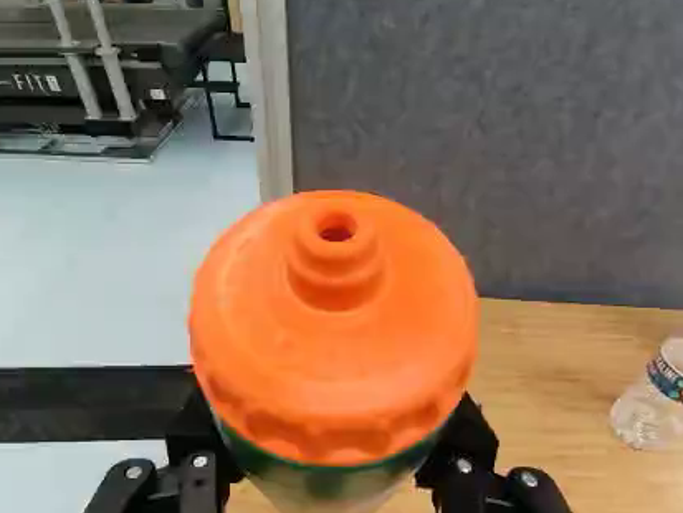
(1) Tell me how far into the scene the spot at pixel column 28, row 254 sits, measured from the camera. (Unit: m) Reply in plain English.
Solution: From where the picture was taken, the spot at pixel column 28, row 254 is about 1.816 meters away.
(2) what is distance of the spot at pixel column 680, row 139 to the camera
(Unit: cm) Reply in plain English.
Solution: Measured from the camera, the spot at pixel column 680, row 139 is 50.0 centimeters away.
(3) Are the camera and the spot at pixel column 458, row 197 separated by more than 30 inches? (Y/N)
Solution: N
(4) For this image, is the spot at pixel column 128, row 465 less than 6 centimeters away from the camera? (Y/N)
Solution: N
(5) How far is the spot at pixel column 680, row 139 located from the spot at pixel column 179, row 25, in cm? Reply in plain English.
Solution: As the crow flies, the spot at pixel column 680, row 139 to the spot at pixel column 179, row 25 is 282.0 centimeters.
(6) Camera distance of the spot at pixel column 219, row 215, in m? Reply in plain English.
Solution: In camera coordinates, the spot at pixel column 219, row 215 has a depth of 2.118 meters.
